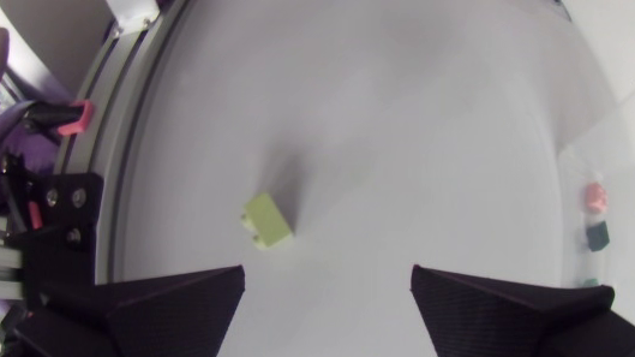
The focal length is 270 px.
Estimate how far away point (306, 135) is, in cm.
21.7
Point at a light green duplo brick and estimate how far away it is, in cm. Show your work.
Location: (263, 220)
Edge pixels: (251, 201), (277, 243)
Size in the image = sqrt((277 - 251)**2 + (243 - 201)**2) = 49 px
Actual size ~ 3.1 cm
Depth = focal length * actual size / size in the image = 270 * 3.1 / 49 = 17.1 cm
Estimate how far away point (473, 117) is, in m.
0.245
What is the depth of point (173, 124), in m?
0.207
